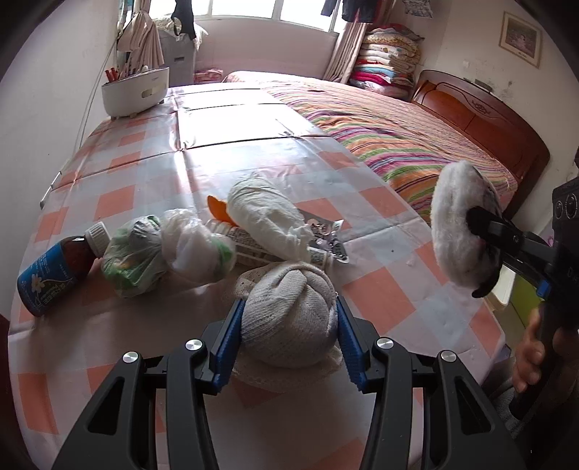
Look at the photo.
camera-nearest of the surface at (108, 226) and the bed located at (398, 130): The surface at (108, 226)
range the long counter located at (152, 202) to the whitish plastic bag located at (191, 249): 15.1 cm
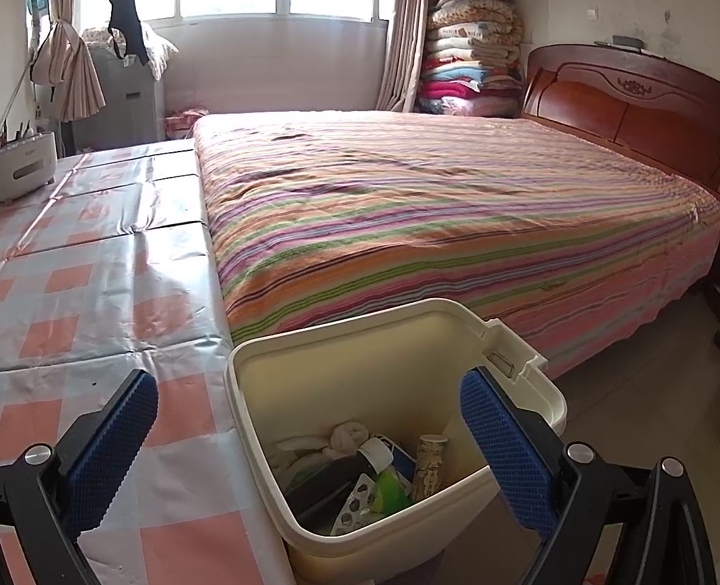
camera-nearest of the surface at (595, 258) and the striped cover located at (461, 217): The striped cover located at (461, 217)
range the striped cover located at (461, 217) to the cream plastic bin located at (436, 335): 24.3 cm
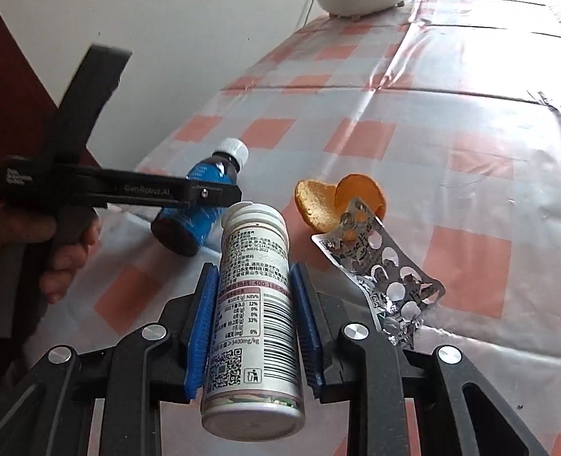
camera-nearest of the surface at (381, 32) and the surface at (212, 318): The surface at (212, 318)
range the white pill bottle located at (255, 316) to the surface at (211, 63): 73.9 cm
